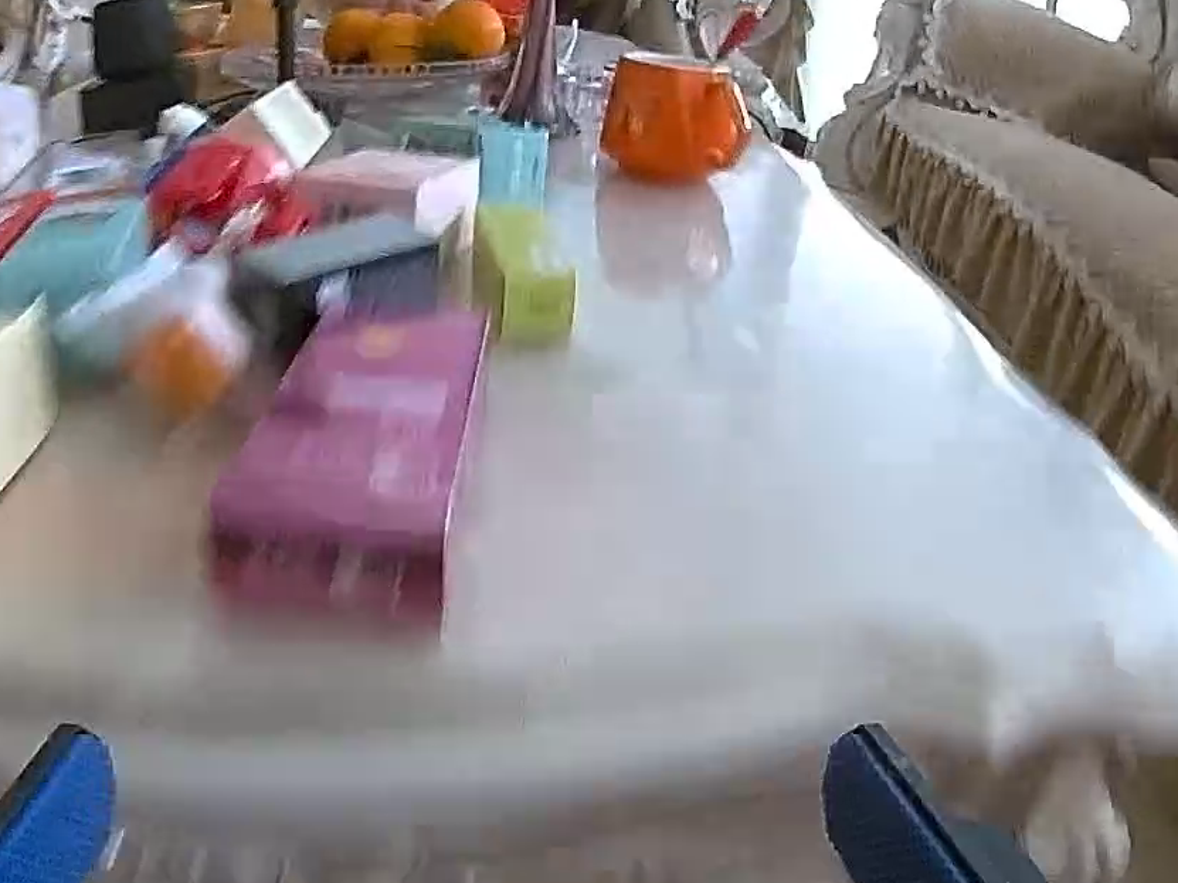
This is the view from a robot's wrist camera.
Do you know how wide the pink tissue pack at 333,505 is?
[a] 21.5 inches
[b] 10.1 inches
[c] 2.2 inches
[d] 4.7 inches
c
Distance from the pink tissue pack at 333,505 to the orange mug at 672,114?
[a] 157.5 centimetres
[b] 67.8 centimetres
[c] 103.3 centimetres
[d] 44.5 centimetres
d
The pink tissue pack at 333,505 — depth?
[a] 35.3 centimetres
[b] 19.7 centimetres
b
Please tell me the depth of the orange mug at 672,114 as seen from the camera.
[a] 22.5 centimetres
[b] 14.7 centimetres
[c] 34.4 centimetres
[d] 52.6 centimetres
d
